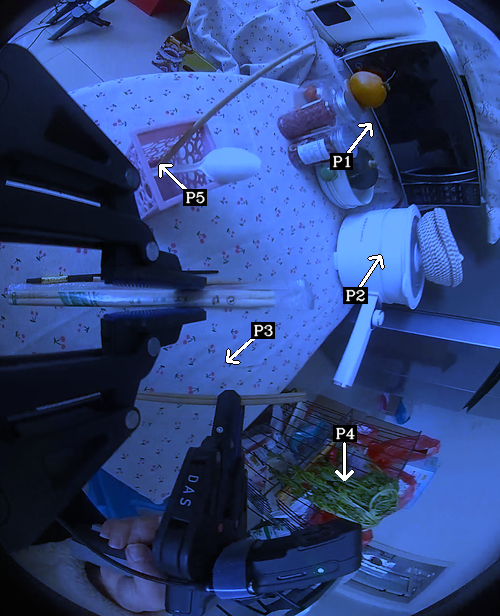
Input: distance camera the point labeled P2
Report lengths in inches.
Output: That's 16.5 inches.
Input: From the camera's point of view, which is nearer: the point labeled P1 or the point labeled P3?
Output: Looks like the point labeled P3.
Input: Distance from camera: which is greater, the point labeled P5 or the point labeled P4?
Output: The point labeled P4 sits farther back.
